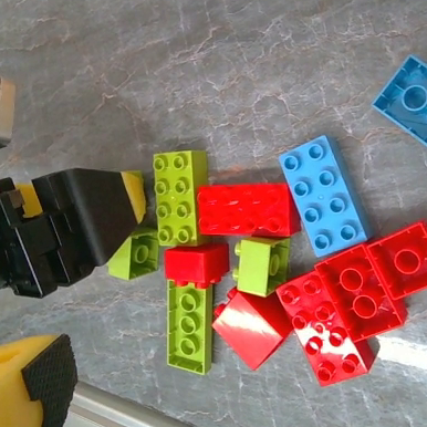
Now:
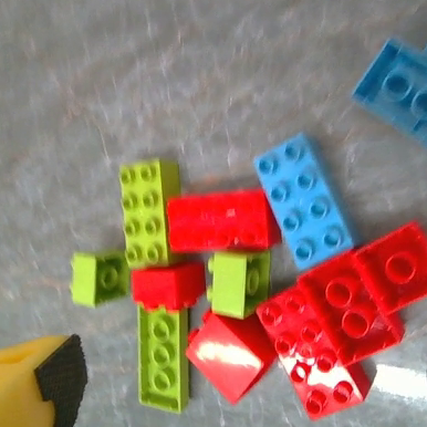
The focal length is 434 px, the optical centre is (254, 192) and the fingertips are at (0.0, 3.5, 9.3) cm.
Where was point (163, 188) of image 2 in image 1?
[193, 177]
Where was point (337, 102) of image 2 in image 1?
[359, 105]
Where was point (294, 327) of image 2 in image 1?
[310, 307]
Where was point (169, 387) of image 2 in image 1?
[194, 352]
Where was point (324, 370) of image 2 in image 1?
[335, 344]
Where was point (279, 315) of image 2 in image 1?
[297, 296]
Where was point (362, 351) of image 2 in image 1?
[369, 330]
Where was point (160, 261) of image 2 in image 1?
[189, 242]
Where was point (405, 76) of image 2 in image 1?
[423, 89]
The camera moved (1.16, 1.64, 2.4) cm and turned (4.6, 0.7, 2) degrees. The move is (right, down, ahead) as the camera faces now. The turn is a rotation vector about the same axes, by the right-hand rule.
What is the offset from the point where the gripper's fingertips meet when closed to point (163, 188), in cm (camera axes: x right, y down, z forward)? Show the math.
In image 1: (193, 177)
Lens distortion: small
Without the rotation = (193, 177) rotated by (-4.6, -0.7, -2) degrees = (188, 214)
Parallax in y = 214 - 188 = 26 px
Pixels from centre = 214 - 192 = 22 px
Depth = (focal length × move down - pixels from centre × move ahead) / parallax = (434 × 1.64 - 22 × 2.4) / 26 = (711.76 - 52.8) / 26 = 658.96 / 26 = 25.3 cm
Right of the camera = (x - centre x) × depth / focal length = (163 - 254) × 25.3 / 434 = -5.3 cm
Down from the camera = (y - centre y) × depth / focal length = (188 - 192) × 25.3 / 434 = -0.2 cm
From the fingertips = (right, down, depth) - fingertips = (-5.3, -0.2, 25.3) - (0.0, 3.5, 9.3) = (-5.3, -3.7, 16.0) cm
Between the fingers? no
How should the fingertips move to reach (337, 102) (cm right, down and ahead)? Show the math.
In image 1: (359, 105)
Lens distortion: small
Without the rotation = (359, 105) rotated by (-4.6, -0.7, -2) degrees = (350, 137)
Parallax in y = 137 - 102 = 35 px
Pixels from centre = 137 - 192 = -55 px
Depth = (focal length × move down - pixels from centre × move ahead) / parallax = (434 × 1.64 - (-55) × 2.4) / 35 = (711.76 - (-132)) / 35 = 843.76 / 35 = 24.1 cm
Right of the camera = (x - centre x) × depth / focal length = (337 - 254) × 24.1 / 434 = 4.6 cm
Down from the camera = (y - centre y) × depth / focal length = (102 - 192) × 24.1 / 434 = -5.0 cm
From the fingertips = (right, down, depth) - fingertips = (4.6, -5.0, 24.1) - (0.0, 3.5, 9.3) = (4.6, -8.5, 14.8) cm
Between the fingers? no
